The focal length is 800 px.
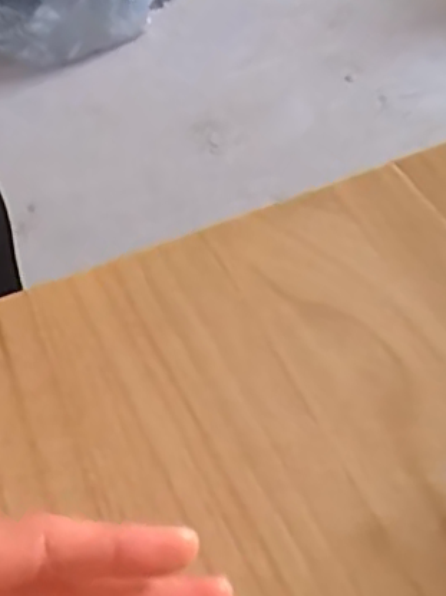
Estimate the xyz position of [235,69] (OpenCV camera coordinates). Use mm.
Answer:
(18, -352, 1250)

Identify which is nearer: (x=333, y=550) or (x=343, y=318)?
(x=333, y=550)

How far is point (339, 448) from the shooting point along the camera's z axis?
0.976ft

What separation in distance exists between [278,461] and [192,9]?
118.5cm

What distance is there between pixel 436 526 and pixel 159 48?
3.629 ft

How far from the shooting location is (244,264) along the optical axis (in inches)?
13.71

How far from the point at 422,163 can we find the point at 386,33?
1034 millimetres

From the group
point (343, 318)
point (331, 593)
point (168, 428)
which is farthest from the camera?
point (343, 318)

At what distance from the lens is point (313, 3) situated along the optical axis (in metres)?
1.402

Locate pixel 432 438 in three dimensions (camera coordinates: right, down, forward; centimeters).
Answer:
(7.5, 5.1, 30.2)

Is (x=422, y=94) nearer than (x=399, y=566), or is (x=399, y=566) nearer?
(x=399, y=566)

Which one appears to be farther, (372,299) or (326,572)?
(372,299)

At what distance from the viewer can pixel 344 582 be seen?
0.876 feet

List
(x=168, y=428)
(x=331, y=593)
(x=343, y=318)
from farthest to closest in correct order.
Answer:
(x=343, y=318) → (x=168, y=428) → (x=331, y=593)

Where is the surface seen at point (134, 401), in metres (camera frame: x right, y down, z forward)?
(-0.034, 0.039, 0.303)

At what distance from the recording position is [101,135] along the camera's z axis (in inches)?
46.26

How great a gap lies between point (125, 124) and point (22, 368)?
3.017 feet

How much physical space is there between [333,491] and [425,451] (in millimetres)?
37

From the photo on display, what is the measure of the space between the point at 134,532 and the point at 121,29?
3.766ft

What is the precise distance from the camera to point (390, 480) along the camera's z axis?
0.951 feet

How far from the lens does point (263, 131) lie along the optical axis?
3.775ft

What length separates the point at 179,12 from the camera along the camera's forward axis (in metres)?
1.333

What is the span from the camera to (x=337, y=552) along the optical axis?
274 mm
